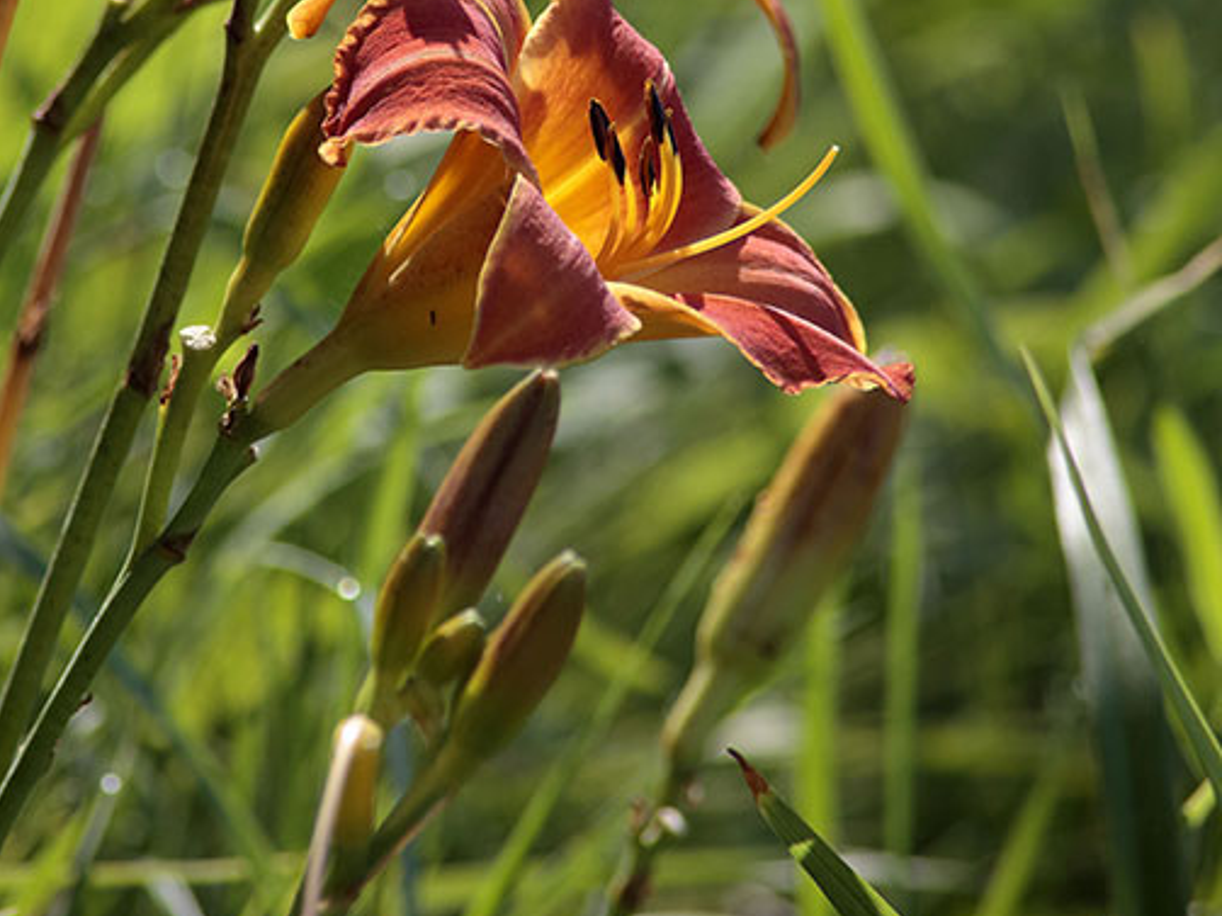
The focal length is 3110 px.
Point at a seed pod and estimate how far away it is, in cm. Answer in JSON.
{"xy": [491, 487], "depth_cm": 49.0}
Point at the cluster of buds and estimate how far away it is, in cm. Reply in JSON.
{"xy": [455, 635], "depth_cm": 48.1}
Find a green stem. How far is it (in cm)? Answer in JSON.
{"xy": [137, 377], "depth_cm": 45.2}
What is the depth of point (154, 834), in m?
0.683
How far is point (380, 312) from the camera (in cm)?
46.2
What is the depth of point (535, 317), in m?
0.425
